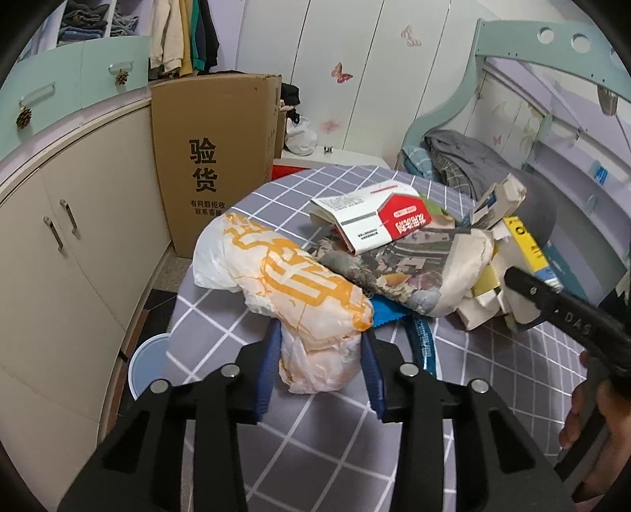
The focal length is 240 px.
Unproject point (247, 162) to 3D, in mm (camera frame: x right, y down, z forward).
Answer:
(-250, -355, 787)

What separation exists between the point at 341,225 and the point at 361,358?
0.352 ft

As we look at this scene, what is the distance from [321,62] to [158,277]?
1443 millimetres

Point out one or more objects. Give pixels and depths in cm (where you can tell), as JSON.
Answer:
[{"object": "checked table", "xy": [245, 315]}, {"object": "red-and-white box", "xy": [375, 221], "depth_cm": 19.6}, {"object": "orange-and-white bag", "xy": [300, 284], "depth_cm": 11.9}]

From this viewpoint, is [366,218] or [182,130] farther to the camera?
[182,130]

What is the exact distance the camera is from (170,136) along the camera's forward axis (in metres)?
0.671

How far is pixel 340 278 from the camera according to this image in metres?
0.128

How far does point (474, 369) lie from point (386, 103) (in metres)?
1.531

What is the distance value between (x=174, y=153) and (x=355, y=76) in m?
1.084

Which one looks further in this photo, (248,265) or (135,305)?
(135,305)

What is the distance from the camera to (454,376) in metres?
0.147

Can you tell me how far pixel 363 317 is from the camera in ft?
0.355

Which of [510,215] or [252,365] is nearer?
[252,365]

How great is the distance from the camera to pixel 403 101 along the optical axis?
119.7 cm

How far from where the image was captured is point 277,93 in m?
0.778

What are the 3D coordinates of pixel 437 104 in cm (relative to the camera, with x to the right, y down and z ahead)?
(77.7, -102.1, 117.5)

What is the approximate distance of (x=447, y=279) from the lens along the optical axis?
0.155 m

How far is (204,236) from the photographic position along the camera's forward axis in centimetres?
14.2
